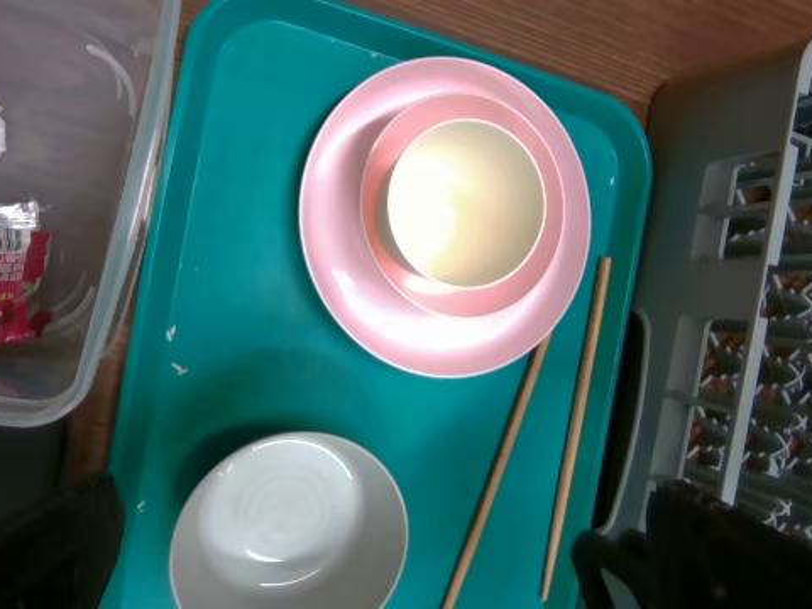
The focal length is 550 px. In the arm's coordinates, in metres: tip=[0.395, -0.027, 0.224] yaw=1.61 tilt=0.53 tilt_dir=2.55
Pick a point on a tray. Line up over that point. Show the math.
Tray: at (278, 374)
Going straight down, the gripper lands at: (256, 350)
Offset right in the image ~ 0.012 m
Offset up in the image ~ -0.013 m
Image right, in the arm's axes = (cos(yaw), sin(yaw)) = (cos(1.61), sin(1.61)) = (-0.039, 0.999)
Image up, in the arm's axes = (-sin(yaw), cos(yaw)) = (-0.999, -0.039)
Move = offset right * image right + offset up * image up = 0.012 * (-0.039, 0.999) + (-0.013) * (-0.999, -0.039) = (0.013, 0.012) m
New position = tip + move = (0.395, -0.027) + (0.013, 0.012) = (0.408, -0.015) m
Distance to move = sqrt(0.013**2 + 0.012**2) = 0.018 m
Lined up before the move (within 0.02 m)? 0.018 < 0.02, so yes
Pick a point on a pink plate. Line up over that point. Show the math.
Pink plate: at (437, 345)
Going straight down, the gripper lands at: (256, 350)
Offset right in the image ~ 0.106 m
Offset up in the image ~ 0.002 m
Image right, in the arm's axes = (cos(yaw), sin(yaw)) = (cos(1.61), sin(1.61)) = (-0.039, 0.999)
Image up, in the arm's axes = (-sin(yaw), cos(yaw)) = (-0.999, -0.039)
Move = offset right * image right + offset up * image up = 0.106 * (-0.039, 0.999) + 0.002 * (-0.999, -0.039) = (-0.006, 0.106) m
New position = tip + move = (0.395, -0.027) + (-0.006, 0.106) = (0.389, 0.079) m
Distance to move = sqrt((-0.006)**2 + 0.106**2) = 0.106 m
Lined up before the move (within 0.02 m)? 0.106 >= 0.02, so no
